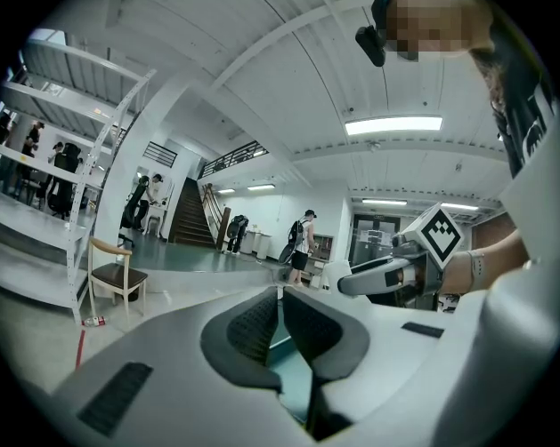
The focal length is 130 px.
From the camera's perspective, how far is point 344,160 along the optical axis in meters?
2.577

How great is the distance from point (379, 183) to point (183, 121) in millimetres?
8251

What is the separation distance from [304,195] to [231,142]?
231.19 inches

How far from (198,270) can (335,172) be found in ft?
11.565

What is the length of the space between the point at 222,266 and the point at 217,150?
674.4 centimetres

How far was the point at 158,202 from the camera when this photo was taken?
2835 mm

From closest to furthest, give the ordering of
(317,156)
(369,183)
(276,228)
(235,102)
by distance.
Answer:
(235,102)
(317,156)
(369,183)
(276,228)

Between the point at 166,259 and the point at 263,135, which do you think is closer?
the point at 166,259

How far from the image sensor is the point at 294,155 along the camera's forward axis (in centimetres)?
275.3

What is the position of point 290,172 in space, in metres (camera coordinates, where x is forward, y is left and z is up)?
(3.662, -0.303, 1.439)

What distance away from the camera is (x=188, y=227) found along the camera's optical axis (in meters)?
3.483

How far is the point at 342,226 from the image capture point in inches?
134.52

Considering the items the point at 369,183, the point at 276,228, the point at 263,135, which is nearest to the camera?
the point at 263,135

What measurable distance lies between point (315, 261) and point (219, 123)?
755.3cm

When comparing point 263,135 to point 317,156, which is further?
point 317,156

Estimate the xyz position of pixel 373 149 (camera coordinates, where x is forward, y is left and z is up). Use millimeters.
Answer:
(1570, -1350, 1065)

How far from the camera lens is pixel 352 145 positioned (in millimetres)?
2049

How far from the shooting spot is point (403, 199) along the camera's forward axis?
2953 mm

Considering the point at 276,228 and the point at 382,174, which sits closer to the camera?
the point at 382,174

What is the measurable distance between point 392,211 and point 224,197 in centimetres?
708.2

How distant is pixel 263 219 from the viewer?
452.1 centimetres

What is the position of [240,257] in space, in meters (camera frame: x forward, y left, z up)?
(3.414, 1.030, -0.895)

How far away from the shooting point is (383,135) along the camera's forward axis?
162.1 centimetres
